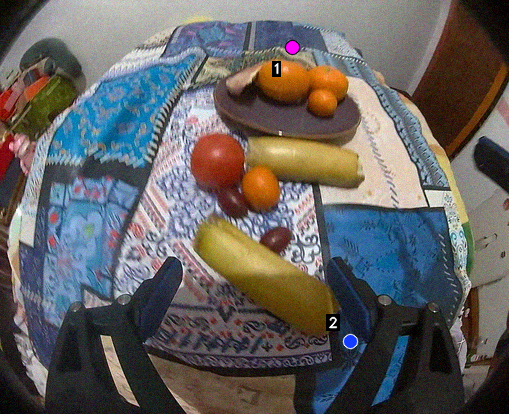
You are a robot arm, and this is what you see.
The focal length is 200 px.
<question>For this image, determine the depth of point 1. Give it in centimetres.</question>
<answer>35 centimeters.</answer>
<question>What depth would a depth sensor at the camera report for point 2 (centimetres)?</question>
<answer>11 centimeters.</answer>
